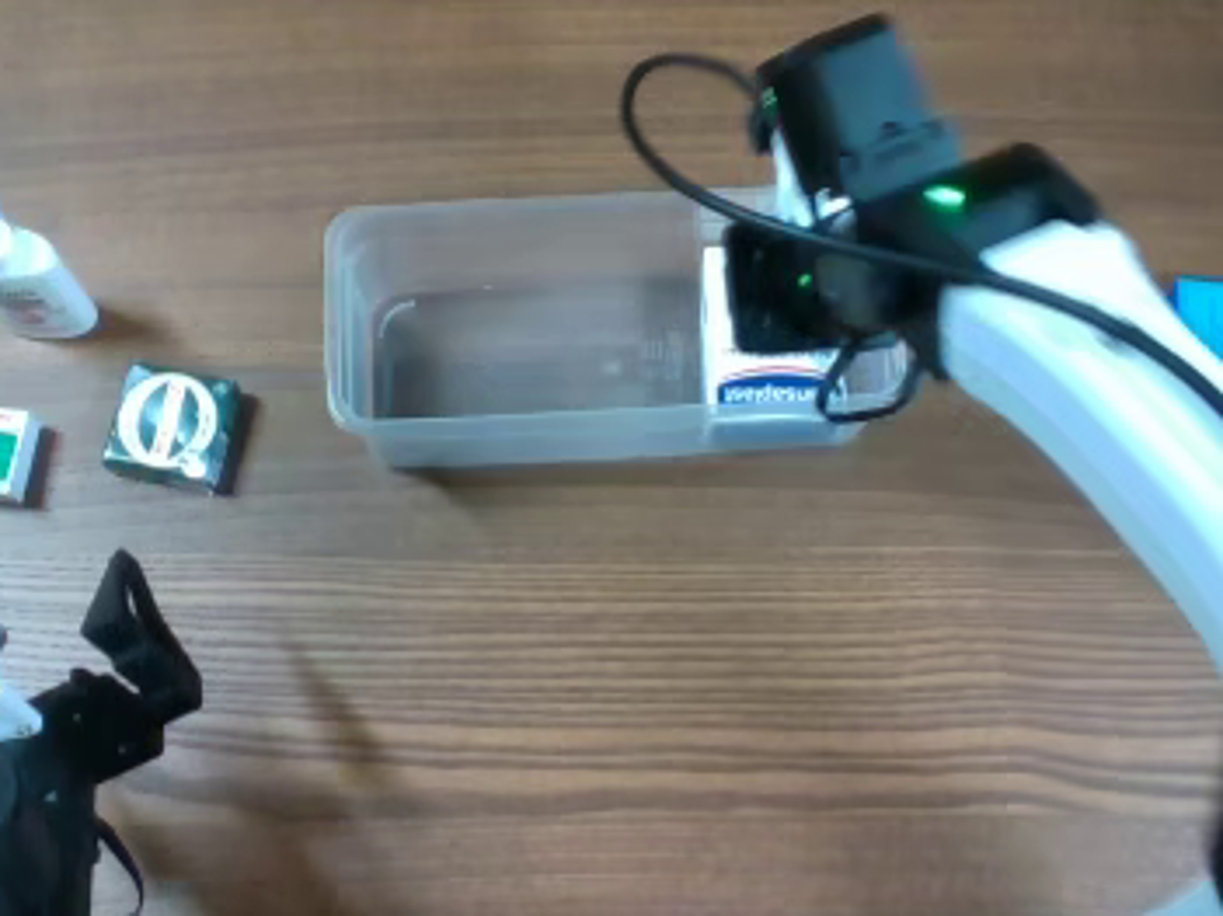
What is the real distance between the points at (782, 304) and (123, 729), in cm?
36.2
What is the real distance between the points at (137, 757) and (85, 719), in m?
0.037
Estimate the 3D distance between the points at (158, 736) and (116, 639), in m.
0.051
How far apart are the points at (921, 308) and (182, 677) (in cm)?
37.7
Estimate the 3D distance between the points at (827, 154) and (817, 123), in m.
0.013
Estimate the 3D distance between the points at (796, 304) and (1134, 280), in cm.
21.8
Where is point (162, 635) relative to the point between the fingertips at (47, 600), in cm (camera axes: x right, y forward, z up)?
6.5, -3.1, -1.4
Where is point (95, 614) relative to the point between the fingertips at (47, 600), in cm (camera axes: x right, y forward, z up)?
4.5, -7.2, 0.1
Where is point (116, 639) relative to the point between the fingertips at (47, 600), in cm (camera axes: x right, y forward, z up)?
5.6, -7.7, -1.0
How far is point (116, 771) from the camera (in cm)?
74.0
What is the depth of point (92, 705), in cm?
70.5
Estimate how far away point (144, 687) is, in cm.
73.4
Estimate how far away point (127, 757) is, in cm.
73.4
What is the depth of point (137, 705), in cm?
74.0
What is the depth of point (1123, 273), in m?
0.544
